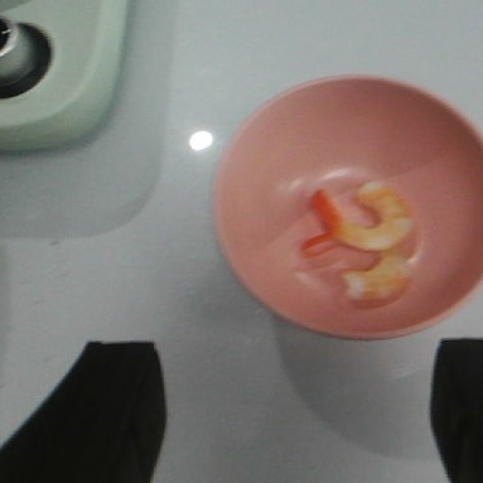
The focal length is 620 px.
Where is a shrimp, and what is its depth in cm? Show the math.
Location: (386, 278)
Endpoints: (346, 294), (407, 264)
Size in pixels = √((407 − 346)² + (294 − 264)²) = 68 px
Physical size ≈ 3.5 cm
Depth = focal length × physical size ÷ size in pixels = 620 × 3.5 ÷ 68 = 31.9 cm
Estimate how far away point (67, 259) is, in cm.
35.4
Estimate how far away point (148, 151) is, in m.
0.38
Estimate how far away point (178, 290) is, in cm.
34.0
